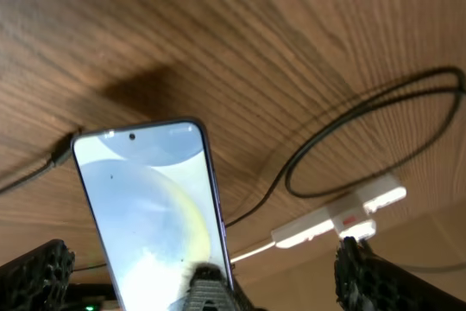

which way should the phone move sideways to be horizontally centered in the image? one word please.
right
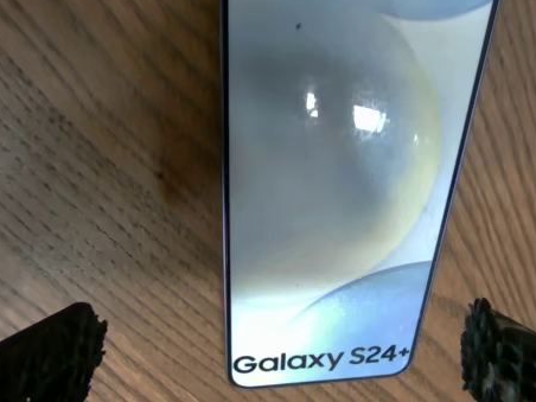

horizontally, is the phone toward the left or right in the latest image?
right
